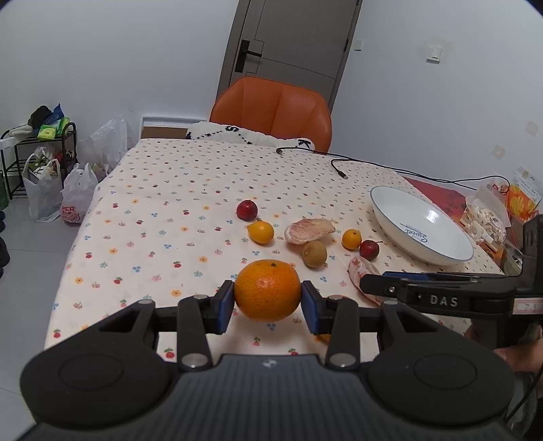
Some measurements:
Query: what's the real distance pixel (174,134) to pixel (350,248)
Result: About 1561mm
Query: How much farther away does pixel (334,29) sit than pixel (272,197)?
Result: About 1050mm
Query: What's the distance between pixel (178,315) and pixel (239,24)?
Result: About 1817mm
